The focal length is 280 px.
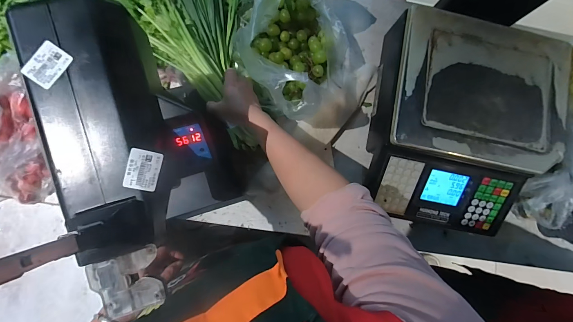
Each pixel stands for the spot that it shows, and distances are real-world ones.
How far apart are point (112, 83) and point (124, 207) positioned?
0.408 ft

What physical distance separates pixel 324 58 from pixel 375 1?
26.1cm

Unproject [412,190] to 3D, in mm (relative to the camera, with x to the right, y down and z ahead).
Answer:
(259, 61, 570)

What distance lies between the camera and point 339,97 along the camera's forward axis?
24.18 inches

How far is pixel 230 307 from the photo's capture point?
264 mm

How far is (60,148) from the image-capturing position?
273 mm

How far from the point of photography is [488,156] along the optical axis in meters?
0.524

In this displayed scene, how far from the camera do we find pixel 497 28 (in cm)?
53.5

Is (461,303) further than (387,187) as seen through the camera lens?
No

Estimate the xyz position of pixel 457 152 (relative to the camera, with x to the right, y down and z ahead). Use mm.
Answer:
(326, -16, 524)

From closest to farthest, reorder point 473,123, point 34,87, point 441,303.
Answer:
point 441,303 → point 34,87 → point 473,123

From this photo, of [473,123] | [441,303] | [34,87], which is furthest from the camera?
[473,123]

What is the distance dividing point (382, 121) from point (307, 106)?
0.682ft

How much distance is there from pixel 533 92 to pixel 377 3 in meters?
0.400

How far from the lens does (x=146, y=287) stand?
0.937 ft

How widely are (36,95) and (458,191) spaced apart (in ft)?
2.225

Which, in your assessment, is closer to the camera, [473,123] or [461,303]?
[461,303]

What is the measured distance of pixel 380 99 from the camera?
1.991ft

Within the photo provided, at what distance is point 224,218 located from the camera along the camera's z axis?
0.628 m

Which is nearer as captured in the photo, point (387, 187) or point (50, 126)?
point (50, 126)

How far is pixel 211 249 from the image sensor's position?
100.3 cm

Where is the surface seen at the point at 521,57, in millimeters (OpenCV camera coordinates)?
(476, -210, 550)

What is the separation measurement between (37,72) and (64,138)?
0.066 metres
